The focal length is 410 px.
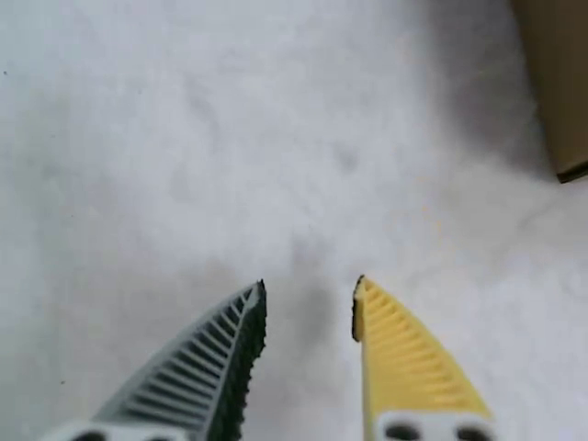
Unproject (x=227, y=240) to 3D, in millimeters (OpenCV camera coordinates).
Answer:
(-27, 8, 169)

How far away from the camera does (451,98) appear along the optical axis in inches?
6.83

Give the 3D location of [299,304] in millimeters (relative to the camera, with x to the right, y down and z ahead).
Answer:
(2, 33, 164)

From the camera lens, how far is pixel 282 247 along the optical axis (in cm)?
16.8

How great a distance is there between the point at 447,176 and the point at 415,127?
0.024 m

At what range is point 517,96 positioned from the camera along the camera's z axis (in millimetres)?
172

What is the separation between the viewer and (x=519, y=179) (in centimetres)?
16.6

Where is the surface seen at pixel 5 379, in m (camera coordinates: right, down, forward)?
(-0.116, 0.064, 0.166)

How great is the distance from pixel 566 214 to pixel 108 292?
184mm

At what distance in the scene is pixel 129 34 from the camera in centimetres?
18.7

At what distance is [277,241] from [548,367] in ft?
0.367

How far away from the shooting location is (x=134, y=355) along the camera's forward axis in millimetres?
163

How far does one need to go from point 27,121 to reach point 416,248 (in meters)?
0.176

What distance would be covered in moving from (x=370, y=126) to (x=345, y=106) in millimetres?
14

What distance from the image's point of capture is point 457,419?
8.0 cm

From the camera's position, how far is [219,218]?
0.562ft

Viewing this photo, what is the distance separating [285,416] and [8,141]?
166 millimetres

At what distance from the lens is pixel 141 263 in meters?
0.170
